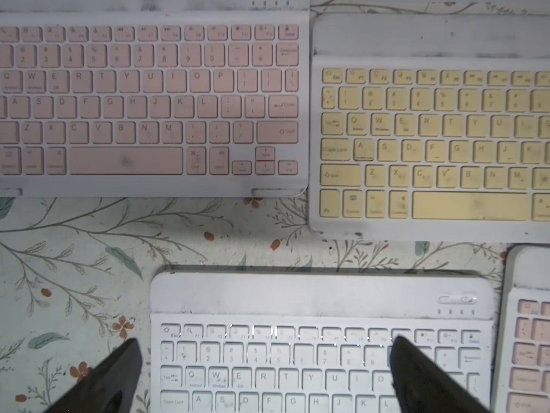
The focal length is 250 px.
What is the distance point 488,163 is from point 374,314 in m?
0.131

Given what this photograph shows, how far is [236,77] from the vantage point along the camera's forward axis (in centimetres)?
18.1

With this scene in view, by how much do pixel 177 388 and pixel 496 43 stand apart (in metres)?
0.332

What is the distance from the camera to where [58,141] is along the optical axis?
7.02 inches

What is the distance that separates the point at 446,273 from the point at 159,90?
0.246 m

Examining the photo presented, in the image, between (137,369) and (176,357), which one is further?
(176,357)

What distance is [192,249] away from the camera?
0.600ft

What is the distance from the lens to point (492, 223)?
18.7cm

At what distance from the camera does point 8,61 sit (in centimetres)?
17.6

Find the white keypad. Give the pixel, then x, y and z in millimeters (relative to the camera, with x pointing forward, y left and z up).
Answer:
(322, 372), at (187, -34, -115)

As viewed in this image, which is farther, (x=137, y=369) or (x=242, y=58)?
(x=242, y=58)

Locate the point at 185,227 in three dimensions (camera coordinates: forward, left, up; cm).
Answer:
(18.3, 6.7, -1.4)

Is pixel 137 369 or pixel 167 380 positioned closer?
pixel 137 369

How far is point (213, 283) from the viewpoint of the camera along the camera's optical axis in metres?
0.184

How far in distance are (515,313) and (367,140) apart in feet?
0.530

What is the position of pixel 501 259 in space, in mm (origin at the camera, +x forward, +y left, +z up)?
(192, -166, -37)

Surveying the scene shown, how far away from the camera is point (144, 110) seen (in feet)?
0.590

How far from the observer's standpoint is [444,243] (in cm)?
19.1
